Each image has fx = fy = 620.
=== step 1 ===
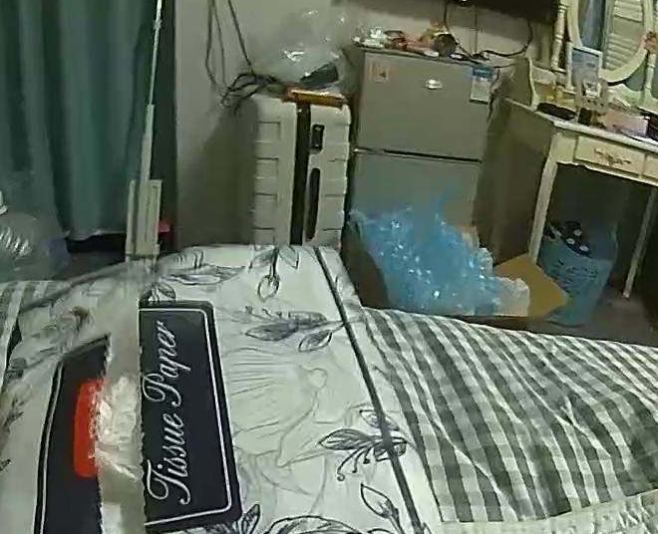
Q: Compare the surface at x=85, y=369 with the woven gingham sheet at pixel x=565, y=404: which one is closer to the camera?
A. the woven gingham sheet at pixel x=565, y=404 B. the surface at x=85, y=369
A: B.
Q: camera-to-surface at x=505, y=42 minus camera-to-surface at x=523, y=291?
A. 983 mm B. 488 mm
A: B.
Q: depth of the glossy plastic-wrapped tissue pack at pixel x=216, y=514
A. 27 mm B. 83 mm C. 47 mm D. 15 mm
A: B.
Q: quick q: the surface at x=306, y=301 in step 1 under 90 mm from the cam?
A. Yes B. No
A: B.
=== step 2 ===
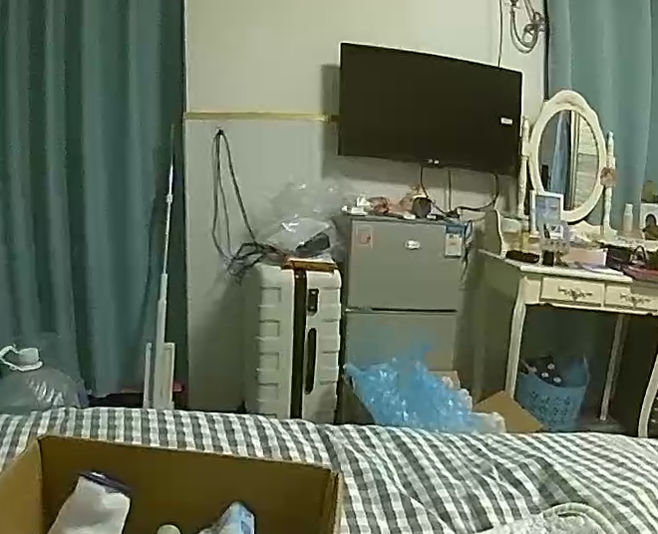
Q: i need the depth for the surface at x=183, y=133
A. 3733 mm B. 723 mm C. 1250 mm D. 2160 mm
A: D.
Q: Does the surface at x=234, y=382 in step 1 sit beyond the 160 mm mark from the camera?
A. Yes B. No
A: B.
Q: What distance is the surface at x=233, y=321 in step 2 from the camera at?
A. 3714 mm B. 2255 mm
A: B.
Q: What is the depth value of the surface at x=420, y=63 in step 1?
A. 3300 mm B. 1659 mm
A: B.
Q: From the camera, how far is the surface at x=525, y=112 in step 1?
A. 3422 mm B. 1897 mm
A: B.
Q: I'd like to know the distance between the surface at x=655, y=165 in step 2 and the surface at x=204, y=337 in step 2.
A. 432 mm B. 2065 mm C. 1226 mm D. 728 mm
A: B.
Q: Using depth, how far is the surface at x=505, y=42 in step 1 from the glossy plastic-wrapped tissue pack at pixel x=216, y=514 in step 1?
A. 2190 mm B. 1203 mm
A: A.
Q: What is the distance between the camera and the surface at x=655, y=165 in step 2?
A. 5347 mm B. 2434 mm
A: B.
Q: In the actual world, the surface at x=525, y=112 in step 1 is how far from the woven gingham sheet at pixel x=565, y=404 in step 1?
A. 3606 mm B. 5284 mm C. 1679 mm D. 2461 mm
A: C.
